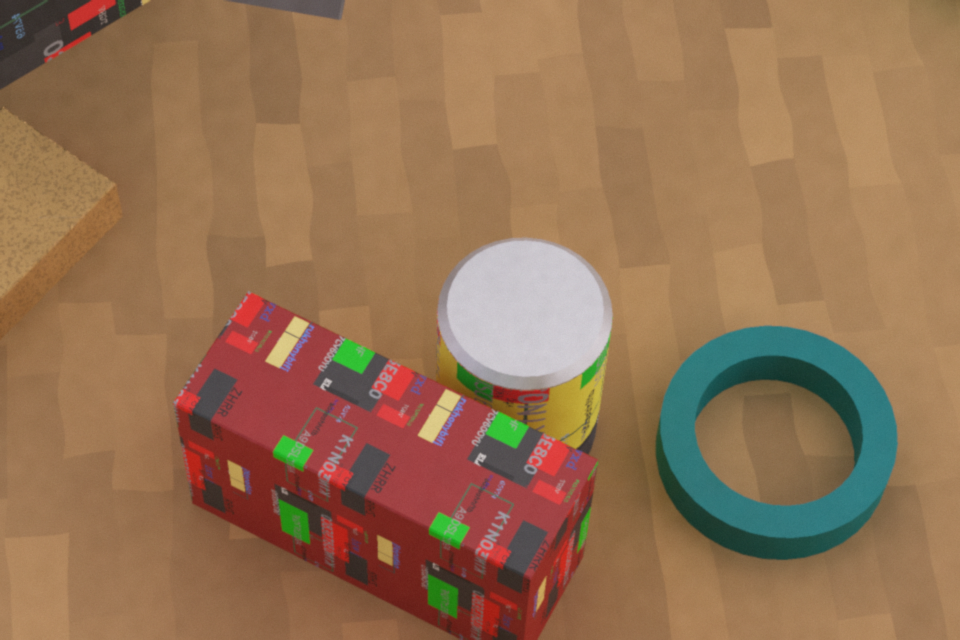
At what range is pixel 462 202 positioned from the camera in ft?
3.779

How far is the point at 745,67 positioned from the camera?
3.923 ft

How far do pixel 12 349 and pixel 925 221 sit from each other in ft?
1.451

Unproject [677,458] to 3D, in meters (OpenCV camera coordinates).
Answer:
(0.088, 0.062, 1.059)

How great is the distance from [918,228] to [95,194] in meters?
0.396

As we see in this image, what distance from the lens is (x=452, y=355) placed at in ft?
3.248

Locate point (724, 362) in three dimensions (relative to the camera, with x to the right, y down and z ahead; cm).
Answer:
(11.2, 1.9, 108.4)

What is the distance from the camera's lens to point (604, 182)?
3.804ft

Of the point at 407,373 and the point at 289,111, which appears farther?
the point at 289,111

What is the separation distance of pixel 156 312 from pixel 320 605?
0.169 m

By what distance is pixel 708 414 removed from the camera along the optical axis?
1.098m

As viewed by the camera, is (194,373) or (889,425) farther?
(889,425)

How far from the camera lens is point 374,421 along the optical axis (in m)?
0.979

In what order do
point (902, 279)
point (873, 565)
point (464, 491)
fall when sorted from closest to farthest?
point (464, 491)
point (873, 565)
point (902, 279)

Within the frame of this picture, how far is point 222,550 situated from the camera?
1.058 m

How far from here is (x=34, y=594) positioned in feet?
3.429

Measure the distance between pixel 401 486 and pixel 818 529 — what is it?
0.653ft
